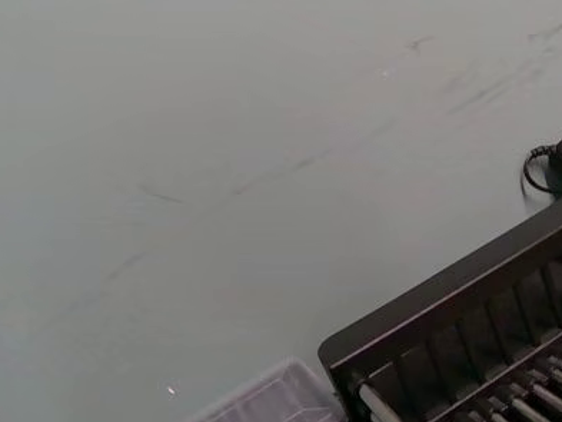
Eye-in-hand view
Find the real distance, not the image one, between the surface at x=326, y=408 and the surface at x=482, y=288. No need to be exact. 14 cm
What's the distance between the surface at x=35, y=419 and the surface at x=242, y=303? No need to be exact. 16 cm
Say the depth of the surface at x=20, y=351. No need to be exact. 41 cm
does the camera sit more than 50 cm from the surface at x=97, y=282 nope
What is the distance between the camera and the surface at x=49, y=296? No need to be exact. 40 cm
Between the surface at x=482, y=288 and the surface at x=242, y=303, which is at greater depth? the surface at x=242, y=303
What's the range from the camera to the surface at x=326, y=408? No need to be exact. 40 cm
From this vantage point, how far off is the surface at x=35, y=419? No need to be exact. 43 cm
